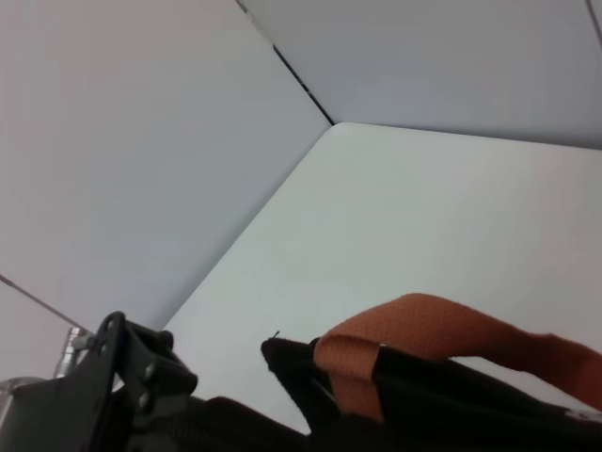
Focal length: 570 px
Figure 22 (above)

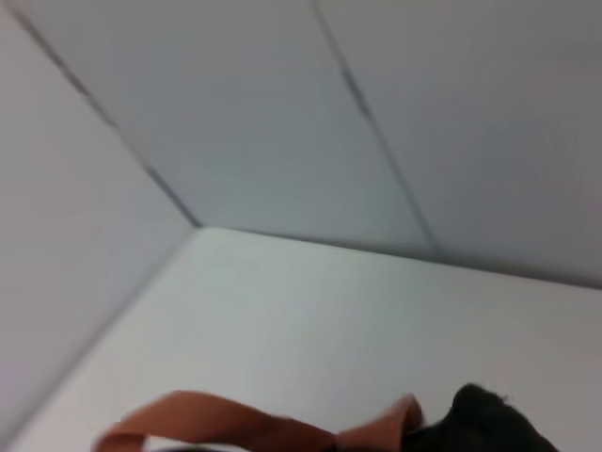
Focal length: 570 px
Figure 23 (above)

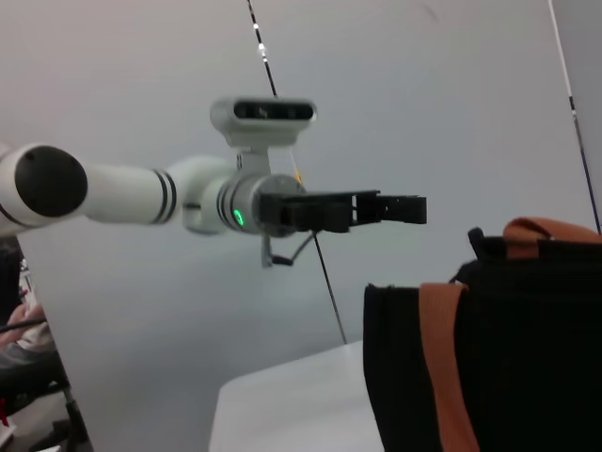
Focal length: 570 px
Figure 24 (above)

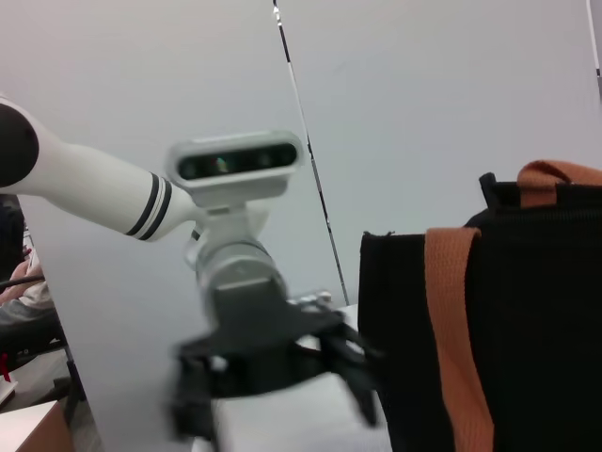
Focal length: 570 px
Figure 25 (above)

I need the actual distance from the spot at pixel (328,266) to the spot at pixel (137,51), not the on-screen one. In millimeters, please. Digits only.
385
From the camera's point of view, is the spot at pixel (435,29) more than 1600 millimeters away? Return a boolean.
False
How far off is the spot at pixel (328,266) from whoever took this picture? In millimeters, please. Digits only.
813
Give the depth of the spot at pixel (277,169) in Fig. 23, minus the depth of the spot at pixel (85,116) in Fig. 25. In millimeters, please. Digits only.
-150
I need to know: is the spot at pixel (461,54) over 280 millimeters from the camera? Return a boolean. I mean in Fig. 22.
True
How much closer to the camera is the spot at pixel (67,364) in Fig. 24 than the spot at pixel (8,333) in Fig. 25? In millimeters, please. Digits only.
1520
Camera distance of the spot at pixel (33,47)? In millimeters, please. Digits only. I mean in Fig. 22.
574
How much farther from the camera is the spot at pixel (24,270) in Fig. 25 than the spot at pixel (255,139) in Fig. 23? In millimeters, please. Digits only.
1999
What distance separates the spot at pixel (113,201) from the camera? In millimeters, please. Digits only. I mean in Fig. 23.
761
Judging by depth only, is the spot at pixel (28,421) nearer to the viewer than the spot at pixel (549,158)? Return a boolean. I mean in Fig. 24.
False
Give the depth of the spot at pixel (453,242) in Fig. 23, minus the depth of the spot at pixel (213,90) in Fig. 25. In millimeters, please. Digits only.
-225
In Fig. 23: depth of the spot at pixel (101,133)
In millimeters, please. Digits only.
741
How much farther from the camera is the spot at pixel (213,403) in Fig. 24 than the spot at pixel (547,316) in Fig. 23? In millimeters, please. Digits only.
382
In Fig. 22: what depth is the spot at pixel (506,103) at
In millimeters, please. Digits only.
523
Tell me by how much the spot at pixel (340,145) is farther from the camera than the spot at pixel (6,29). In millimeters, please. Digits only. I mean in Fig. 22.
188
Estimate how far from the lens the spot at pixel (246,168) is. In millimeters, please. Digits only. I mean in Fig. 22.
742
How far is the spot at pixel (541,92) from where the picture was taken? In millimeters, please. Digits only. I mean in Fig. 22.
482
